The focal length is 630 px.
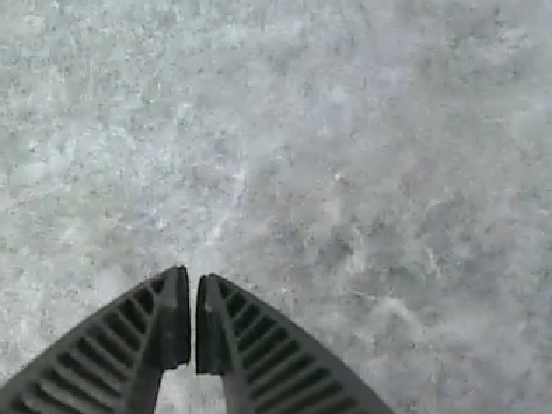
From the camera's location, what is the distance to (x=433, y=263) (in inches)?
7.05

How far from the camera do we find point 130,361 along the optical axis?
10.2 centimetres

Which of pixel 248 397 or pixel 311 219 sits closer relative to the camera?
pixel 248 397

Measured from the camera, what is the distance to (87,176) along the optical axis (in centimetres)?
18.9

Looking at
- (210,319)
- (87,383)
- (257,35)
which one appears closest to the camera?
(87,383)

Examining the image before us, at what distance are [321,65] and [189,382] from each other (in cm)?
10.1

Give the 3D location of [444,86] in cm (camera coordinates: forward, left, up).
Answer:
(19.1, -5.0, 3.6)

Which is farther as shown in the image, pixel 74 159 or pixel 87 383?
pixel 74 159

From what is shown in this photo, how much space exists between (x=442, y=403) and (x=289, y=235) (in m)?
0.060

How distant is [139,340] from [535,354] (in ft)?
0.376

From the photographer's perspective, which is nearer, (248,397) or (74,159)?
(248,397)

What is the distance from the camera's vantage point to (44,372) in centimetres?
9.4

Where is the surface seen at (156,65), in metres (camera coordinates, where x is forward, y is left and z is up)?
(0.197, 0.038, 0.045)

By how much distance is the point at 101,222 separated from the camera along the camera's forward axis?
7.30 inches

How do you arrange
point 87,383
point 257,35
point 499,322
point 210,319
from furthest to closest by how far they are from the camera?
1. point 257,35
2. point 499,322
3. point 210,319
4. point 87,383

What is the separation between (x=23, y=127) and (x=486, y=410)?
0.515 ft

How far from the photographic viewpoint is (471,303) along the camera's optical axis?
0.177 meters

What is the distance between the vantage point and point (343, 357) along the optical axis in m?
0.175

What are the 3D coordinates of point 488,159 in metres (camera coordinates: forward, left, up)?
(0.185, -0.061, 0.014)

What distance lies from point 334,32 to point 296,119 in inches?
1.21

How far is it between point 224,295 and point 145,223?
70 millimetres

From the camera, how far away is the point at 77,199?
187 millimetres

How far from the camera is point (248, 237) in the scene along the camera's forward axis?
0.183 meters
